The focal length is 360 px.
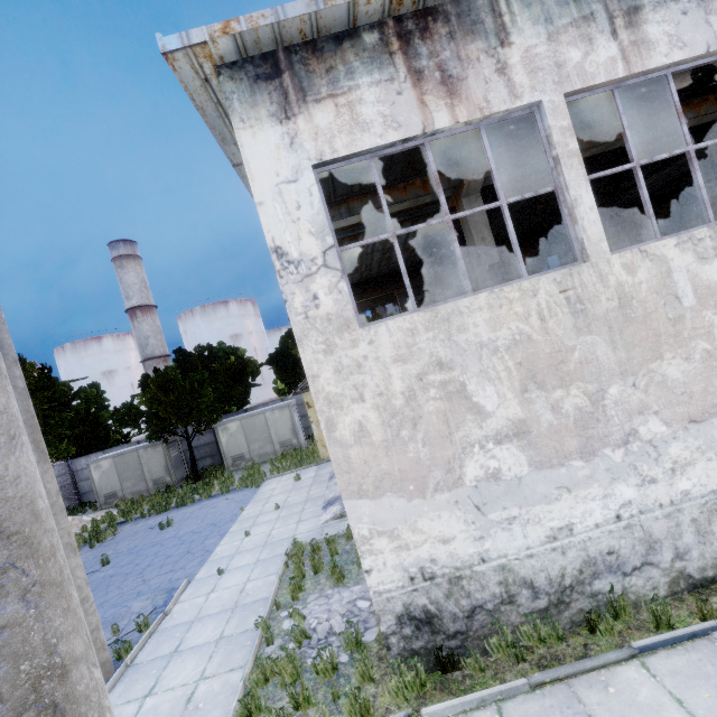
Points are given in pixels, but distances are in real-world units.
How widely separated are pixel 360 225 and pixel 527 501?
1201 cm

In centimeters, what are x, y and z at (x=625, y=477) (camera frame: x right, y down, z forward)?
(415, 186, 557)

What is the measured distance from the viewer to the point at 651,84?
1003 centimetres

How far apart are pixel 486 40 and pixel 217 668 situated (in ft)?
39.2

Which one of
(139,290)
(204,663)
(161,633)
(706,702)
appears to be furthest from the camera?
(139,290)

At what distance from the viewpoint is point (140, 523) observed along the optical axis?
60.5 feet

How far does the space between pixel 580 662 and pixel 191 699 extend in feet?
21.2

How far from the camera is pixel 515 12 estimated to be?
5605mm

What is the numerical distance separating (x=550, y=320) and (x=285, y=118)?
5.17m

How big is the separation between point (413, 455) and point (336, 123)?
17.3 ft

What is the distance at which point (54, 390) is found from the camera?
17.5 m

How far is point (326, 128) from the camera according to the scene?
5.55 m

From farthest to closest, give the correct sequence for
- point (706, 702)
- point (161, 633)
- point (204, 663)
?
point (161, 633) → point (204, 663) → point (706, 702)

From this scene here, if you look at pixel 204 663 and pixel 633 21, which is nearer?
pixel 633 21

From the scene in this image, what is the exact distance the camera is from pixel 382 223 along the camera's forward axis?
1502 cm

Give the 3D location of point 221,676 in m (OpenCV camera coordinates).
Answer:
(-2.56, 5.92, 6.68)

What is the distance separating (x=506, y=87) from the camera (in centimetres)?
559

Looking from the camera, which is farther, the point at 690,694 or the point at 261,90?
the point at 261,90

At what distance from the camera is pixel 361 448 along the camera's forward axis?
5.52m

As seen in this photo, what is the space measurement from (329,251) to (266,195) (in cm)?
131

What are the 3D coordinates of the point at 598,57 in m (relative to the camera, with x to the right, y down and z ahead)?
(3.77, -4.72, 5.62)

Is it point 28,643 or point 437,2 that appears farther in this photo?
point 437,2

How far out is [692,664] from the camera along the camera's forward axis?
4566 millimetres
